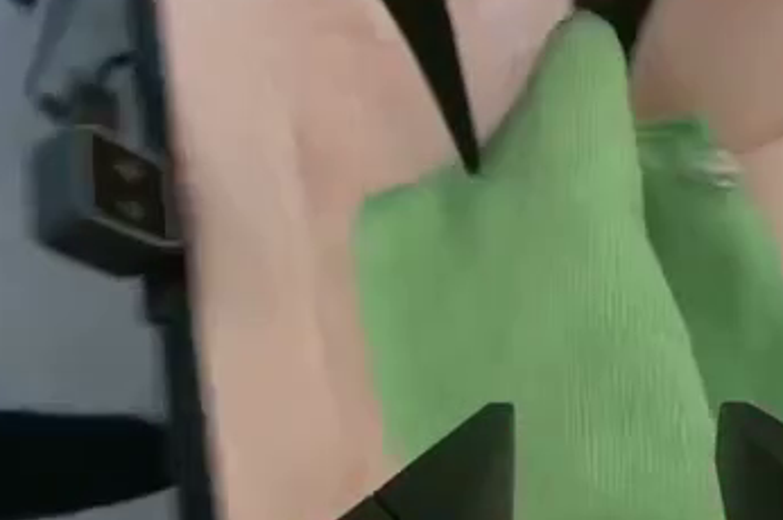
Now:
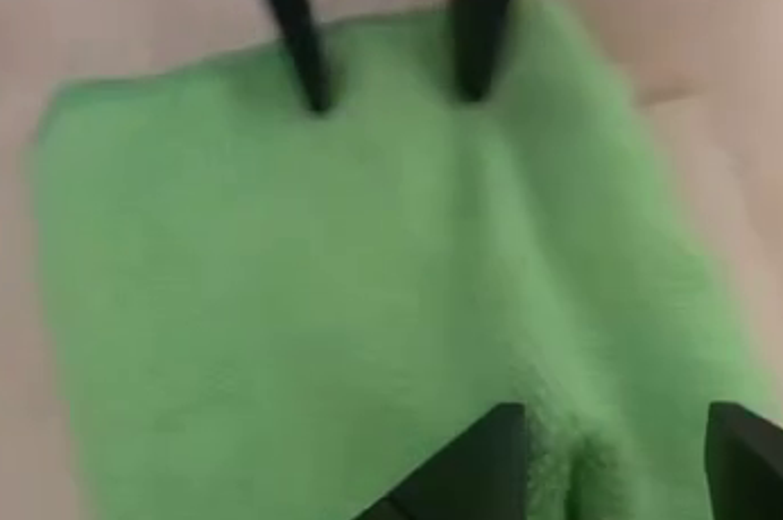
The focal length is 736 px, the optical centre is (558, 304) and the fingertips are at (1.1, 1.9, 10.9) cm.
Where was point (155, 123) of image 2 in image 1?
[415, 217]
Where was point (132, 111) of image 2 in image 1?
[402, 209]
